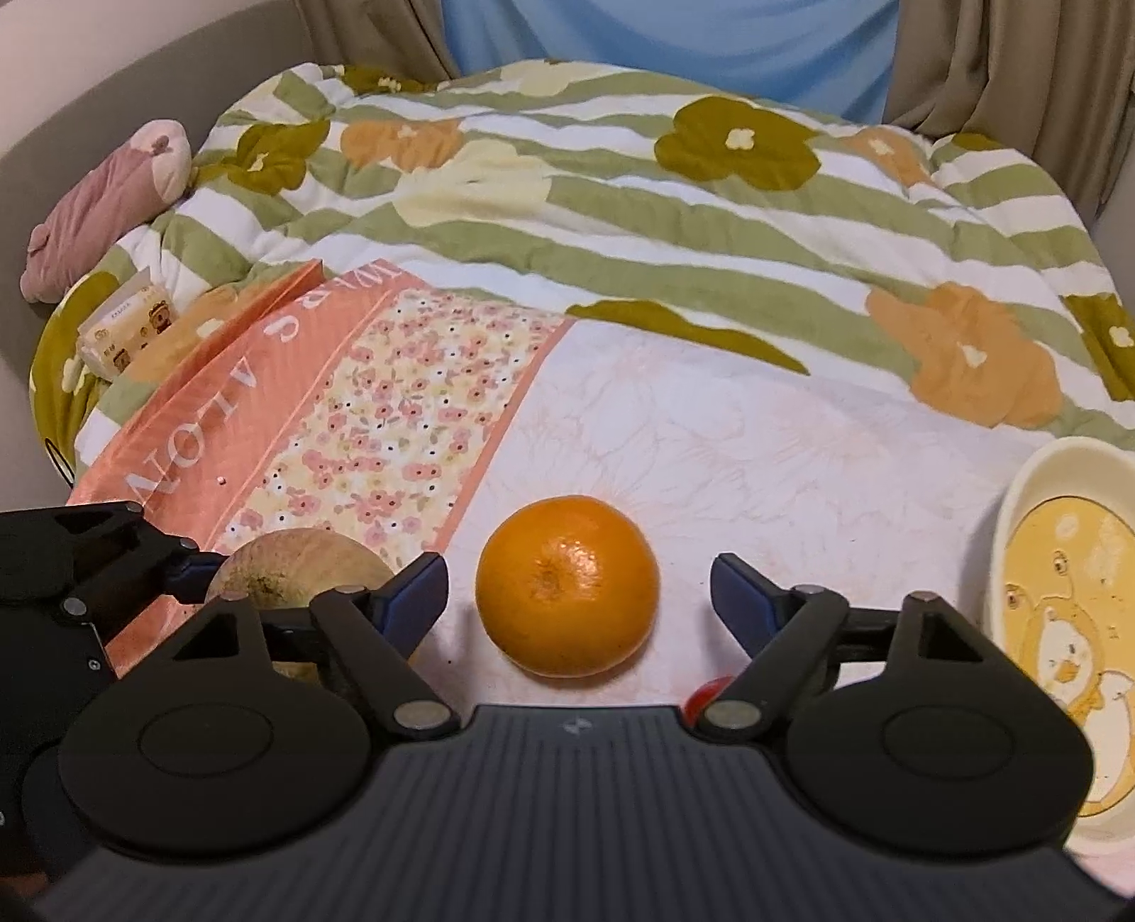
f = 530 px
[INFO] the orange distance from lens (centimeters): 15
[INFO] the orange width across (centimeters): 6
